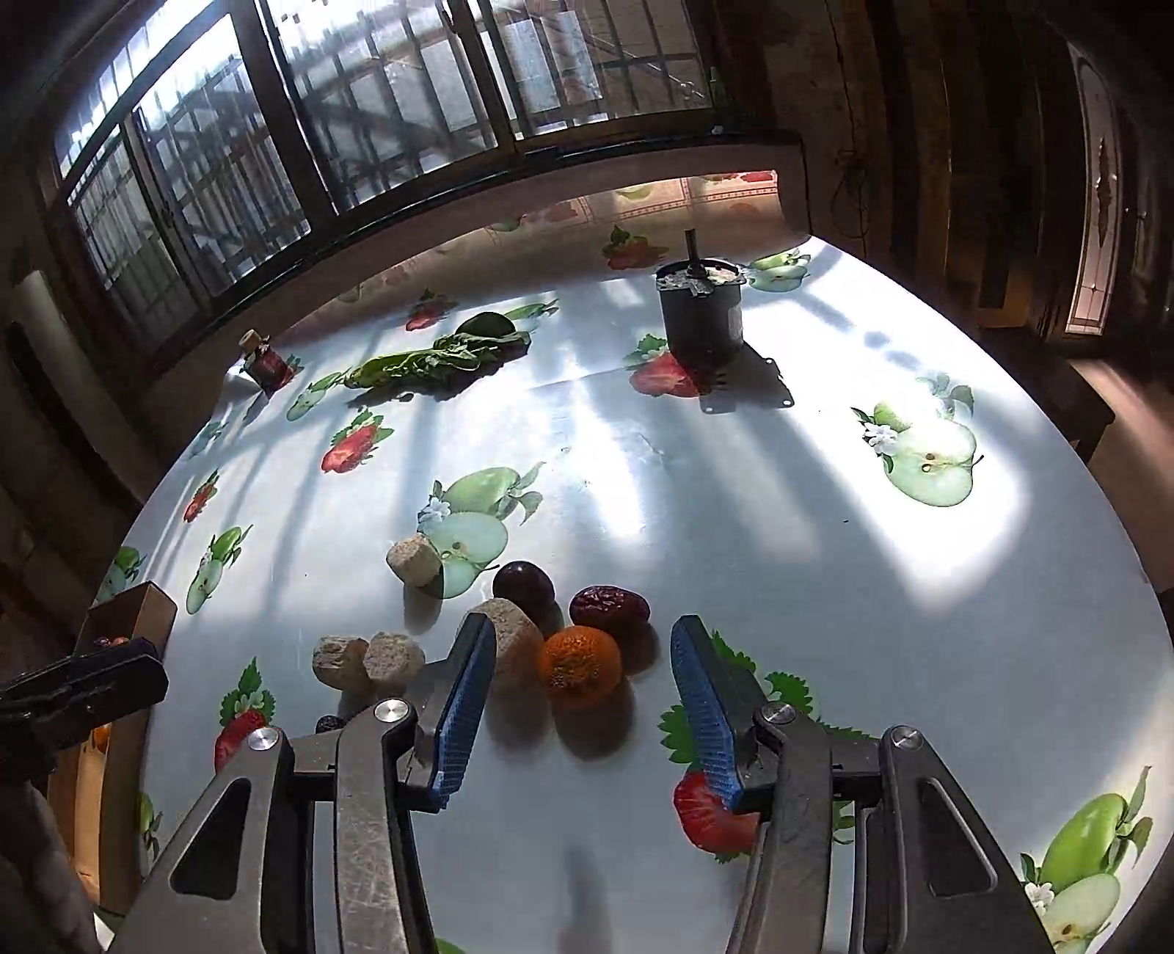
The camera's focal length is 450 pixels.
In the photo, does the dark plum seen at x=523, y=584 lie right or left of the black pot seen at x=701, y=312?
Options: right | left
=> left
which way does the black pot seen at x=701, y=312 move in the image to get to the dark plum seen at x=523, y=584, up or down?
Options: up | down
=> down
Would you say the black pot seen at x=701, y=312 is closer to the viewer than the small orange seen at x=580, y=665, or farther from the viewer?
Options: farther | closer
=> farther
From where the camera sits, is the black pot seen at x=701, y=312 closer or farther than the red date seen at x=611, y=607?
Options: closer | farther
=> farther
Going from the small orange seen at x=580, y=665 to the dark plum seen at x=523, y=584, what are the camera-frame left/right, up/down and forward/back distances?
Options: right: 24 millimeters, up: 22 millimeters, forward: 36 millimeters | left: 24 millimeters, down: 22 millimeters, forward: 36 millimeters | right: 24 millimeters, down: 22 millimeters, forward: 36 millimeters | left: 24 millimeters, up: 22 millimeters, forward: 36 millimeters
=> left: 24 millimeters, up: 22 millimeters, forward: 36 millimeters
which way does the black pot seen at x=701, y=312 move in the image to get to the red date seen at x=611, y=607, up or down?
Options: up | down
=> down
